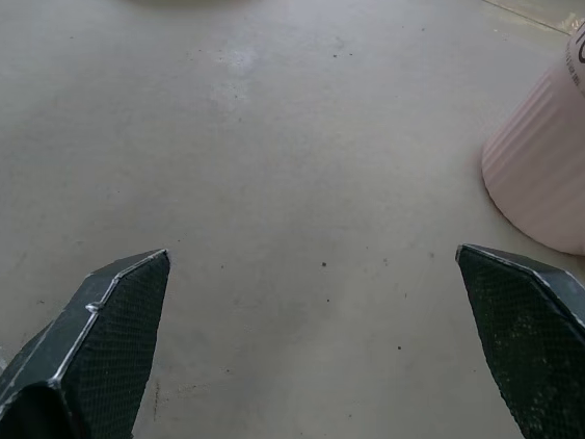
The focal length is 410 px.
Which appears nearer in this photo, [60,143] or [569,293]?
[569,293]

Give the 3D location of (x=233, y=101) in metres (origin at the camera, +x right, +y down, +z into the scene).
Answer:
(-0.029, -0.058, 0.198)

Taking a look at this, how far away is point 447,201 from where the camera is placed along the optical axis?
18.8cm

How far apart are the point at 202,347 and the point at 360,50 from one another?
17.8 centimetres

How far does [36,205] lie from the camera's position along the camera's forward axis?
0.16 m

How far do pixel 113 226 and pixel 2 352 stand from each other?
0.06 meters

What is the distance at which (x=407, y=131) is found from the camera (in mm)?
204

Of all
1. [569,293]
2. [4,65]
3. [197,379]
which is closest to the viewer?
[569,293]

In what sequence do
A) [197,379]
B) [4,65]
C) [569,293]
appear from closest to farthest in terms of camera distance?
1. [569,293]
2. [197,379]
3. [4,65]

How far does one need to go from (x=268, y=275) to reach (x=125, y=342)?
0.285 ft

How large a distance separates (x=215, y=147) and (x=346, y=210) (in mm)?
65

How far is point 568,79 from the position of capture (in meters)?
0.15

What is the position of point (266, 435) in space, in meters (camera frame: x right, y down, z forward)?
(-0.008, 0.069, 0.131)

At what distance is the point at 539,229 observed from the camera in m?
0.18

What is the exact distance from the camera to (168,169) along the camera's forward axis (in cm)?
17.5

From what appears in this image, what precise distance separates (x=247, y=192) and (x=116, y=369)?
4.40 inches

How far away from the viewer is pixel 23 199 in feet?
0.52

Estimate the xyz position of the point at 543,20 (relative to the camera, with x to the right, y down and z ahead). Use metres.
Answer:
(0.162, -0.128, 0.269)

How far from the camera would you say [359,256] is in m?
0.17

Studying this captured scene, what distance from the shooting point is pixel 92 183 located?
0.545ft

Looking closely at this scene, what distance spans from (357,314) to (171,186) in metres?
0.09

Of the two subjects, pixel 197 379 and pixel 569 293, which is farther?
pixel 197 379

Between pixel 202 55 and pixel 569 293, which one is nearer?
pixel 569 293
